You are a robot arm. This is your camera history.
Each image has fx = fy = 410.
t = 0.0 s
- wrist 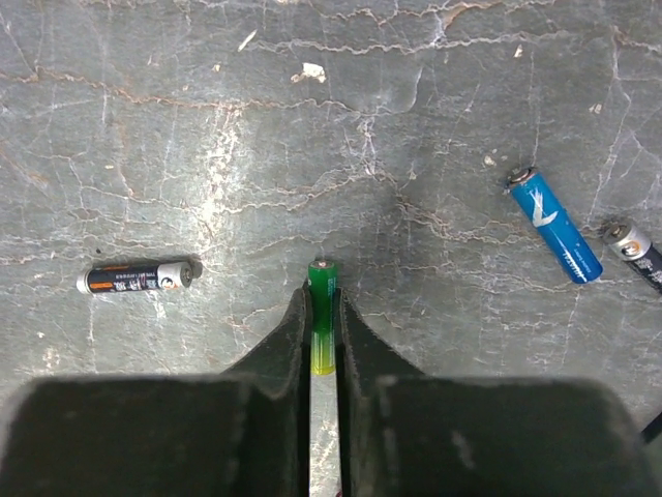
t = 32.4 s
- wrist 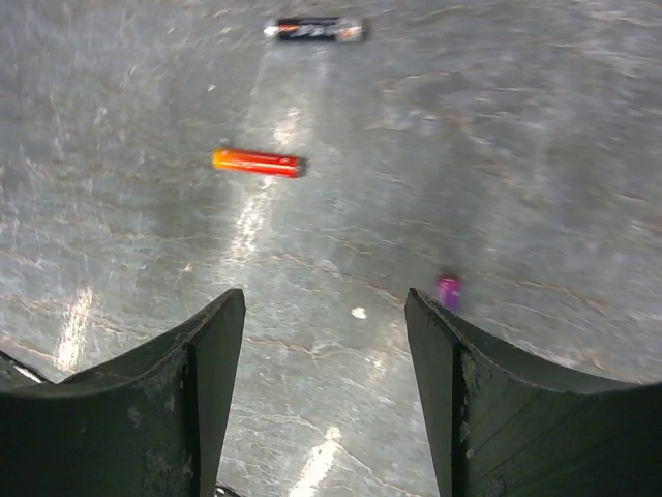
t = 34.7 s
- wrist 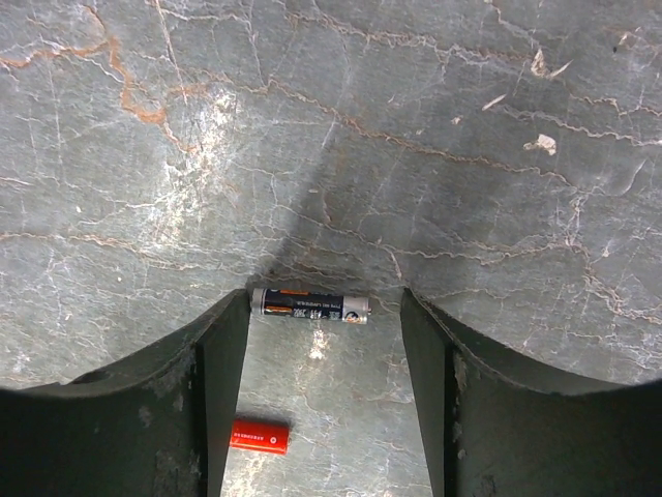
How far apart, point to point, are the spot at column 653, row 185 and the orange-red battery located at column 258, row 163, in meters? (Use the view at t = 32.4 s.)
0.174
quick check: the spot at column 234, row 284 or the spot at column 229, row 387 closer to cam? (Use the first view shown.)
spot at column 229, row 387
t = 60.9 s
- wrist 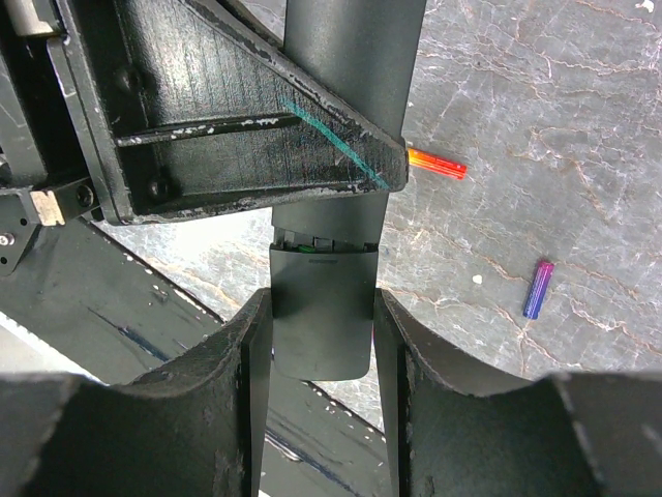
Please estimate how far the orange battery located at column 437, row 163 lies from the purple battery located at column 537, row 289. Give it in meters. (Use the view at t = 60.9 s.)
0.118
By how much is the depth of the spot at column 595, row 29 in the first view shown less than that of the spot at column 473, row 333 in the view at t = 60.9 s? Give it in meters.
0.193
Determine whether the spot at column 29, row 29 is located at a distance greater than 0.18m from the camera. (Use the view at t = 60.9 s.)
No.
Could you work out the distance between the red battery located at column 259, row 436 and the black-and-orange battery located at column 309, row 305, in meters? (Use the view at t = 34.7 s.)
0.062
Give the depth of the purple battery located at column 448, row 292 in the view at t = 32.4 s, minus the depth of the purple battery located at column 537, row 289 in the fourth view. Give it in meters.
-0.100
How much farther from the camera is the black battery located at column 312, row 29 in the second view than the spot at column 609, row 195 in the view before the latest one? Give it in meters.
0.037
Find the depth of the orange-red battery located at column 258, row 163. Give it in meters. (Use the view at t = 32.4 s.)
0.195
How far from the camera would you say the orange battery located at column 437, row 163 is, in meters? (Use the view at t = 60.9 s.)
0.277
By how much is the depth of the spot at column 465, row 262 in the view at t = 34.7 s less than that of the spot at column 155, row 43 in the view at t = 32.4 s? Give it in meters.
0.053
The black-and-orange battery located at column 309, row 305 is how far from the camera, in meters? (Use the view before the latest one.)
0.145
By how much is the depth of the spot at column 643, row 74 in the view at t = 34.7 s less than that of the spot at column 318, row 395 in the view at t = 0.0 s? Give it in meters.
0.038
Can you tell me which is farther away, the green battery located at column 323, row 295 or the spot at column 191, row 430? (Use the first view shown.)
green battery located at column 323, row 295
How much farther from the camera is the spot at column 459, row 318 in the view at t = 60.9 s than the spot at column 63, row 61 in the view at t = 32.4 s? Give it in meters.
0.096
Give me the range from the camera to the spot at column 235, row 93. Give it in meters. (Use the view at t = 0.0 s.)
0.133
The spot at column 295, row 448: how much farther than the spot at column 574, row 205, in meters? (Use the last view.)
0.065
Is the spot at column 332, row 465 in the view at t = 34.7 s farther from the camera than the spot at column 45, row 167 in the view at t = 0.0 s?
Yes.
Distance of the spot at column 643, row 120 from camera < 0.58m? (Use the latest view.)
Yes.
